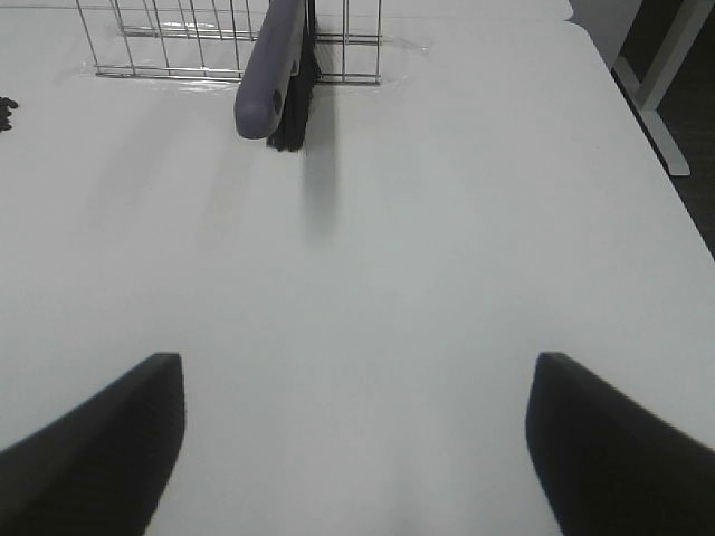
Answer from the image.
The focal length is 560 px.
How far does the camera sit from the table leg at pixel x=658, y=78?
Looks like 141.4 cm.
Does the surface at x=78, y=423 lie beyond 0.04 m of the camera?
Yes.
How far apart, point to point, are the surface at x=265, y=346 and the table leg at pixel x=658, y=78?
Approximately 140.4 cm.
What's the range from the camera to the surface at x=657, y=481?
7.6 cm, roughly.
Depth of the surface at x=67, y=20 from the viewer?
About 64.8 cm from the camera.
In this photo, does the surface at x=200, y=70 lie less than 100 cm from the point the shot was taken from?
Yes.
